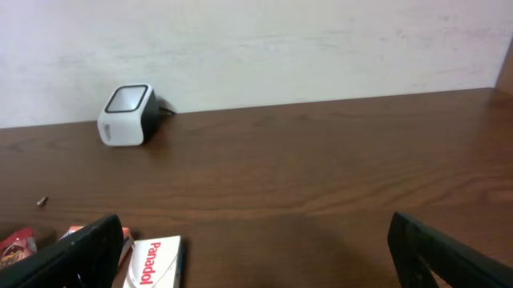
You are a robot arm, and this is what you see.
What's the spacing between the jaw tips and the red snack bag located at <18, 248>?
~30.7 centimeters
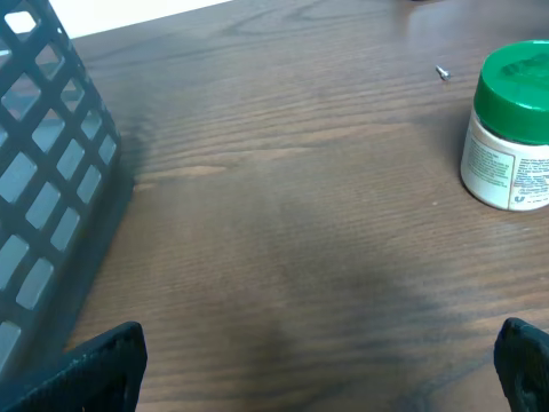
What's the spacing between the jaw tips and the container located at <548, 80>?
~18.5 centimeters
